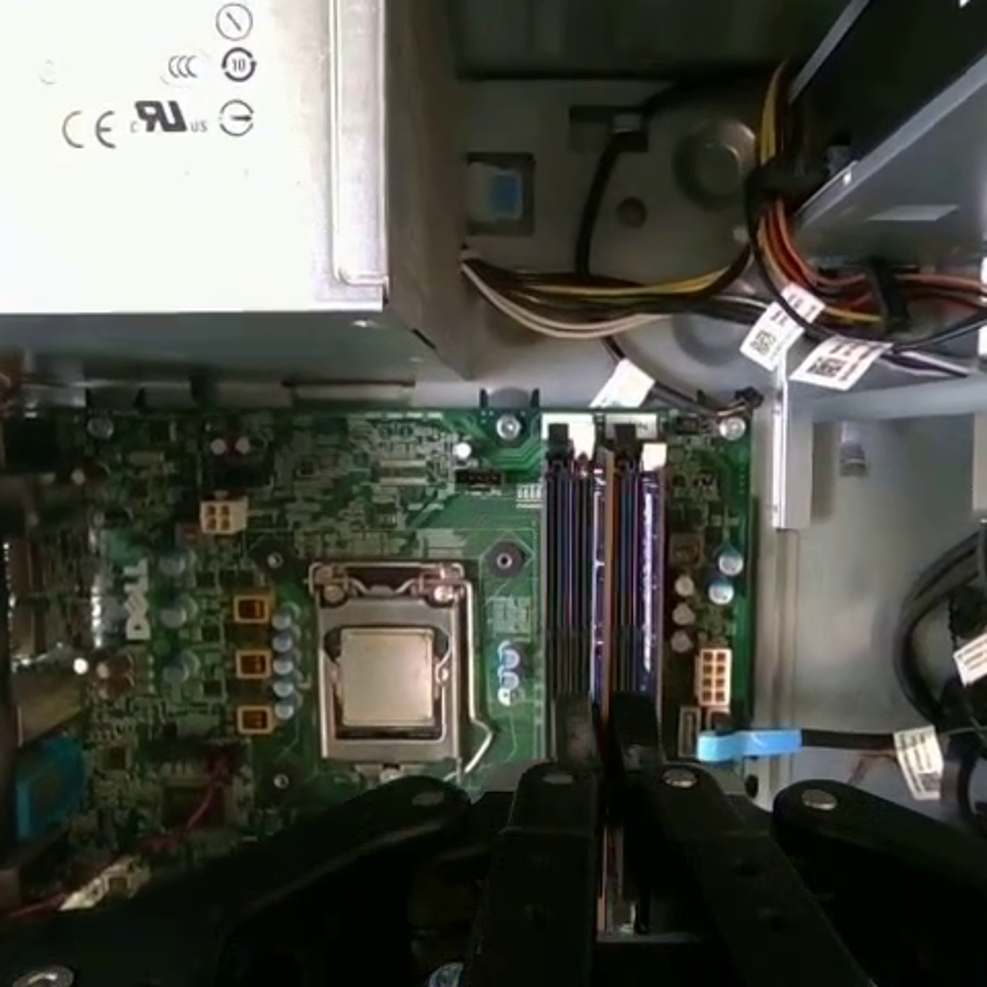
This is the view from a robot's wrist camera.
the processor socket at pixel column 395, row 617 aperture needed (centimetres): 5
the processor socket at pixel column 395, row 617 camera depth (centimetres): 26
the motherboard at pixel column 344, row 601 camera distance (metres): 0.26
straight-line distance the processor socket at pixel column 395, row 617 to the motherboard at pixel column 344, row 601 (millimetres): 18
